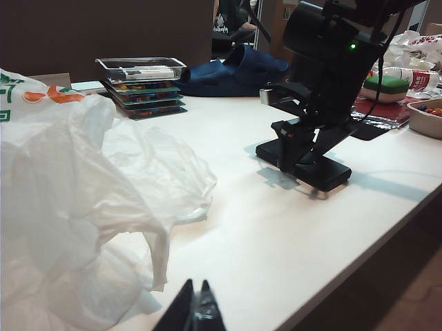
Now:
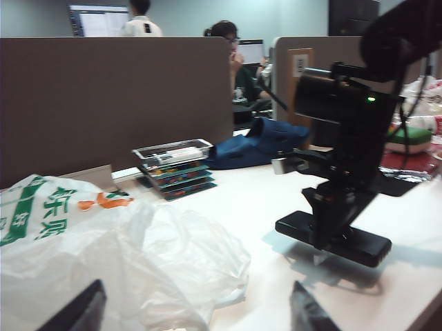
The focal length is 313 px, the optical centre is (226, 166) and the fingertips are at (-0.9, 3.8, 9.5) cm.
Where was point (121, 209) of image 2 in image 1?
[76, 104]
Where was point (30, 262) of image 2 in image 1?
out of view
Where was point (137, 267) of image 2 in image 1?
[91, 164]
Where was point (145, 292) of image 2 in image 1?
[99, 191]
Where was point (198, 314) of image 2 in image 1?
[158, 221]
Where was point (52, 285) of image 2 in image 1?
out of view
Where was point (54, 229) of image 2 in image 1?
out of view
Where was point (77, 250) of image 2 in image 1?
[20, 141]
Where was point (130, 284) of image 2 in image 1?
[82, 181]
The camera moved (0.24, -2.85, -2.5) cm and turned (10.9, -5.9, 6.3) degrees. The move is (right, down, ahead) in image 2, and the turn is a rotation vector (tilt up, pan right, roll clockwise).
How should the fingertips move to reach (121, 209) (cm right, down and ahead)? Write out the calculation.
Same point in image 1: (76, 104)
Lens distortion: small
With the camera's turn undone = (76, 104) rotated by (-10.9, 5.9, -6.3) degrees = (113, 180)
Parallax in y = 180 - 209 = -29 px
Pixels from centre = 180 - 166 = 14 px
Depth = (focal length * move down - pixels from centre * move ahead) / parallax = (313 * (-2.85) - 14 * (-2.5)) / (-29) = (-892.05 - (-35)) / (-29) = -857.05 / (-29) = 29.6 cm
Right of the camera = (x - centre x) * depth / focal length = (121 - 226) * 29.6 / 313 = -9.9 cm
Down from the camera = (y - centre y) * depth / focal length = (209 - 166) * 29.6 / 313 = 4.1 cm
From the fingertips = (right, down, depth) - fingertips = (-9.9, 4.1, 29.6) - (-0.9, 3.8, 9.5) = (-9.0, 0.3, 20.1) cm
Between the fingers? no
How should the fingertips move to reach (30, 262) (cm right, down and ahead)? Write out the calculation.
Same point in image 1: out of view, so can't triangulate
Estimated depth ≈ 25.3 cm
Right of the camera = (x - centre x) * depth / focal length = (30 - 226) * 25.3 / 313 = -15.8 cm
Down from the camera = (y - centre y) * depth / focal length = (262 - 166) * 25.3 / 313 = 7.8 cm
From the fingertips = (right, down, depth) - fingertips = (-15.8, 7.8, 25.3) - (-0.9, 3.8, 9.5) = (-14.9, 4.0, 15.8) cm
Between the fingers? no
